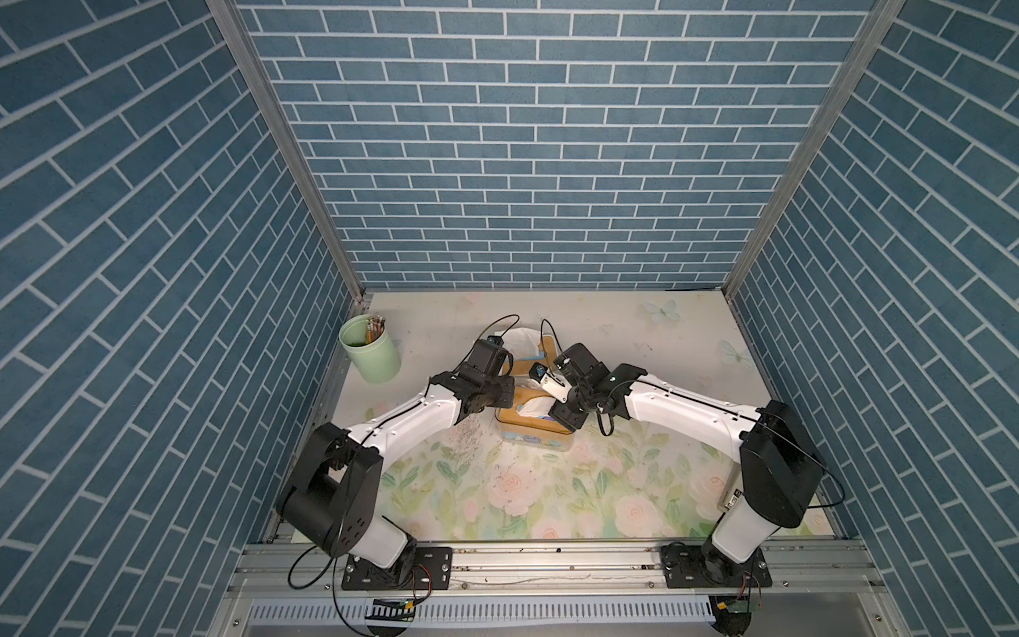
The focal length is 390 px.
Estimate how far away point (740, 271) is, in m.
1.200
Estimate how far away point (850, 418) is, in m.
0.810
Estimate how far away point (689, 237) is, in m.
1.123
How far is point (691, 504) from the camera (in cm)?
83.2
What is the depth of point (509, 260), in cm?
118.5
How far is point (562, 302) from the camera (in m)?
1.212
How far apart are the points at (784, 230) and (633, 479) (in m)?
0.745
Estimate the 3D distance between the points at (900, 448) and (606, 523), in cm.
55.0
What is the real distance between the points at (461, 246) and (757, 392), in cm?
89.9
